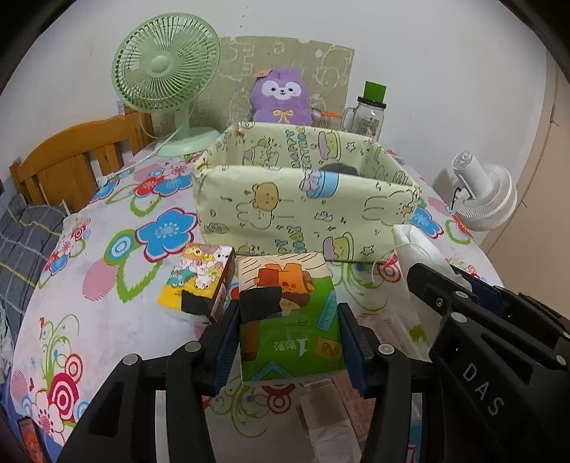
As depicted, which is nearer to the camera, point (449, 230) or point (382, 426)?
point (382, 426)

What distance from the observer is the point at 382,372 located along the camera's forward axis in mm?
65

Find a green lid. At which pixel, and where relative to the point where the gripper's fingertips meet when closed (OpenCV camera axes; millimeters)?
(374, 91), offset (200, -395, 246)

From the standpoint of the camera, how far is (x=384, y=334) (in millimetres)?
171

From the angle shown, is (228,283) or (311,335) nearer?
(311,335)

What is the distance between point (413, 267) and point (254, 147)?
0.813ft

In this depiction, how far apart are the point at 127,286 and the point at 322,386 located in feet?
0.668

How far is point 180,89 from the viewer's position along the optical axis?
11.21 inches

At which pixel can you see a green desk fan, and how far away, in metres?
[166,78], 0.252 metres

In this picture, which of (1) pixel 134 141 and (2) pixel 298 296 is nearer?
(2) pixel 298 296

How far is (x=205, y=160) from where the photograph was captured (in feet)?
0.535

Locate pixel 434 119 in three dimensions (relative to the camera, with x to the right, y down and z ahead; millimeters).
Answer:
(493, -436, 518)

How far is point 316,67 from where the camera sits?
428 mm

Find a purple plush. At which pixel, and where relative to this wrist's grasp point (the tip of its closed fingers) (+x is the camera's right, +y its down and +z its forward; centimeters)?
(281, 96), offset (-1.2, -37.5, 27.3)

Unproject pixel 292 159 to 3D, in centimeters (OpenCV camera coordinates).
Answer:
(0.6, -12.3, 28.4)

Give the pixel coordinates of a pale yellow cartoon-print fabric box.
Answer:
[306, 207]

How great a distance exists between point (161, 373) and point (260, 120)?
491 millimetres

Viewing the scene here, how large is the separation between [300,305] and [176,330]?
0.391 feet

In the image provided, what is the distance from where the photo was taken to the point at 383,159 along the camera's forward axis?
0.737 feet

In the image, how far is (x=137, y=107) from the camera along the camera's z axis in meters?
0.282

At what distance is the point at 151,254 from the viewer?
21.1 centimetres

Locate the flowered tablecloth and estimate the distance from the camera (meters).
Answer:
[107, 271], 0.187 meters
